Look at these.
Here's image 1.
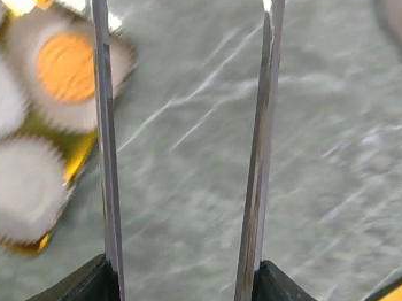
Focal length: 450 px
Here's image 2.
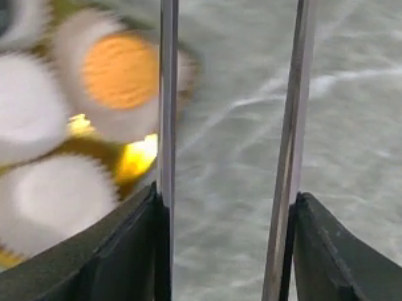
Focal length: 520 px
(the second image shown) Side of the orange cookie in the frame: left.
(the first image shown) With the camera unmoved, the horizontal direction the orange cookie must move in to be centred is right.
